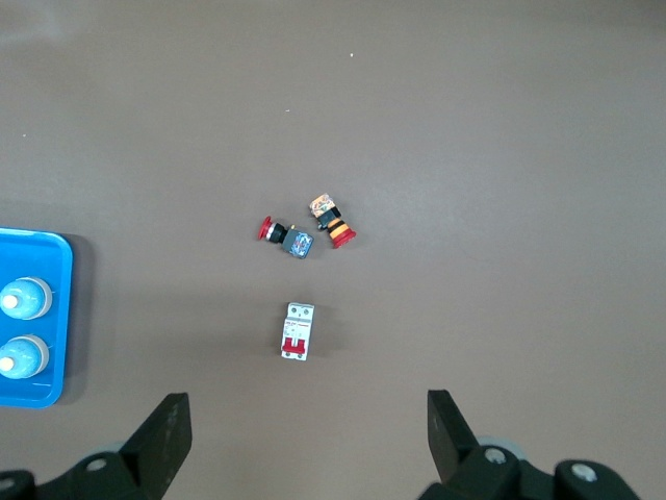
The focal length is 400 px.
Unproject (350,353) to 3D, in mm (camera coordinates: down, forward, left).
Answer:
(157, 619, -23)

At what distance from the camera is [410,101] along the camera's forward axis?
0.608m

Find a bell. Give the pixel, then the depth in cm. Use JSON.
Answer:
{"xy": [24, 299], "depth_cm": 58.0}

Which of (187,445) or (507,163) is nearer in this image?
(187,445)

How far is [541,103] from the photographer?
0.607 m

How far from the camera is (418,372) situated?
619 millimetres

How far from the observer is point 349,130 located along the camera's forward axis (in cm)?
61.0

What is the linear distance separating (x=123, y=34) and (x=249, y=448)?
66.3 centimetres

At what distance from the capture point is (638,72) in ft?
1.985

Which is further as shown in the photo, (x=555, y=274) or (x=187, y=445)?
(x=555, y=274)

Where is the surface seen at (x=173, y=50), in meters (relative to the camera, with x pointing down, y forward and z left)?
(-0.305, 0.607, 0.246)

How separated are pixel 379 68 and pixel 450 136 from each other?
0.149m

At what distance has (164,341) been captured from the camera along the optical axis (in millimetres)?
620

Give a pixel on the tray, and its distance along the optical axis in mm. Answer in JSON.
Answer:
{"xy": [58, 313], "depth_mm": 587}

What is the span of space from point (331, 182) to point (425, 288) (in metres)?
0.215

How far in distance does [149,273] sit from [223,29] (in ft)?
1.272

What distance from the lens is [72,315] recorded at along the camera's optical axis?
24.41 inches

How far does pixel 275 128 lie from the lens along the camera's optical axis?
0.610 metres
